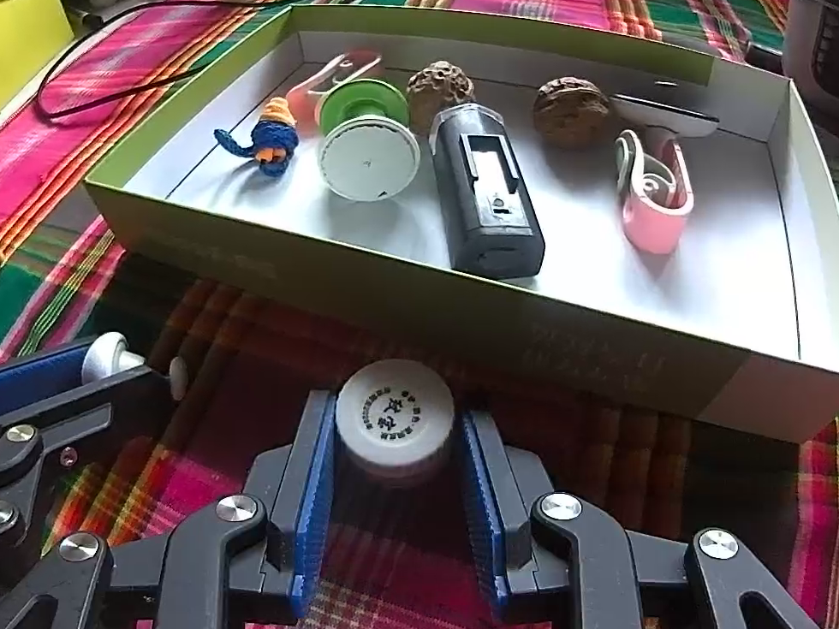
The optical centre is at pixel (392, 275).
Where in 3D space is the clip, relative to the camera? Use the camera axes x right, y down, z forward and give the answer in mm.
(89, -27, 162)
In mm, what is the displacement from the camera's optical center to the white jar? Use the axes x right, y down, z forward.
(1, 32, 111)
